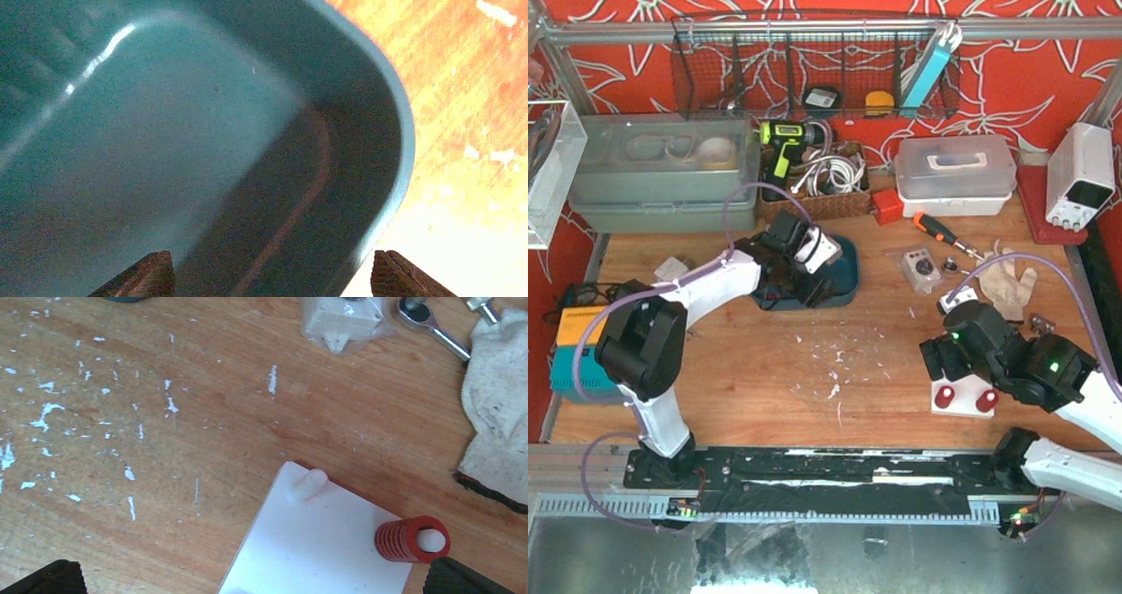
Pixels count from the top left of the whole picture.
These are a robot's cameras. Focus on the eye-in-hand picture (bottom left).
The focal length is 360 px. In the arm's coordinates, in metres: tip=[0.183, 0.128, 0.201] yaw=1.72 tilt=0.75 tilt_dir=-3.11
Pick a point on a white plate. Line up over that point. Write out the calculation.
White plate: at (315, 587)
Where the gripper would land: (232, 561)
Error right in the picture ~ 0.060 m
Error up in the picture ~ -0.019 m
Picture right, in the arm's axes = (cos(yaw), sin(yaw)) = (cos(1.72), sin(1.72)) = (-0.149, 0.989)
Picture up, in the arm's axes = (-sin(yaw), cos(yaw)) = (-0.989, -0.149)
Move = error right * picture right + error up * picture up = 0.060 * (-0.149, 0.989) + (-0.019) * (-0.989, -0.149) = (0.010, 0.062) m
Goal = tip + move = (0.183, 0.128) + (0.010, 0.062) = (0.193, 0.190) m
Length of the move = sqrt(0.010**2 + 0.062**2) = 0.063 m
Already lined up (within 0.02 m)? 0.063 >= 0.02, so no
